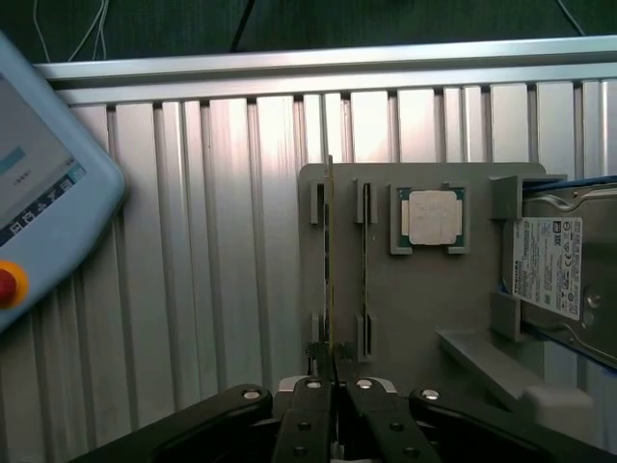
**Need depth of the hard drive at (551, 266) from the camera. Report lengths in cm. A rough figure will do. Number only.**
25

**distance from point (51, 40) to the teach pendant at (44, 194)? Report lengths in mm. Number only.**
1204

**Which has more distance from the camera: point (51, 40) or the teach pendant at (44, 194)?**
point (51, 40)

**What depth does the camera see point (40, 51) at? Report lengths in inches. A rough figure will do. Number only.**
46

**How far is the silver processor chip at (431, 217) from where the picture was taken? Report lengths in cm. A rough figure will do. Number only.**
30

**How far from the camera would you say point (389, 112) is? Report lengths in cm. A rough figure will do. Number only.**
32

